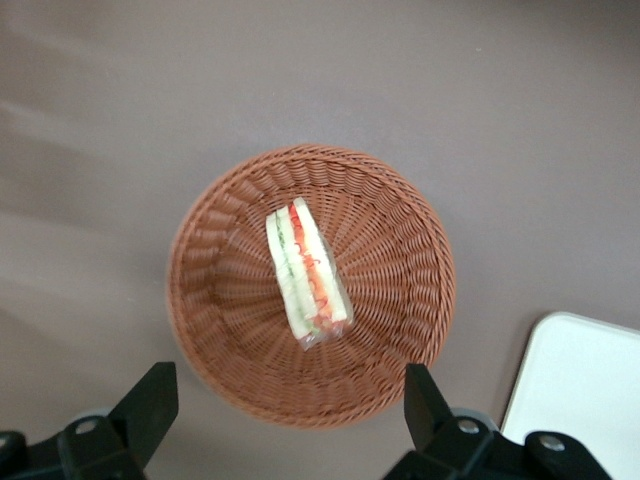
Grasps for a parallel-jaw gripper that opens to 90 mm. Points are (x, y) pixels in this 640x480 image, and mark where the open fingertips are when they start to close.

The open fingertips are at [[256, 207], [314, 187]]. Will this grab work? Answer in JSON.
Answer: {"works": false, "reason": "slips"}

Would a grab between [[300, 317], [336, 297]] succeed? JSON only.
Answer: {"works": false, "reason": "too_narrow"}

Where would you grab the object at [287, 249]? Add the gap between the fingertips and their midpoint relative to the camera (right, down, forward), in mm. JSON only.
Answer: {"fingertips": [[277, 300], [344, 277]], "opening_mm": 64, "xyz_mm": [-11, 39, 348]}

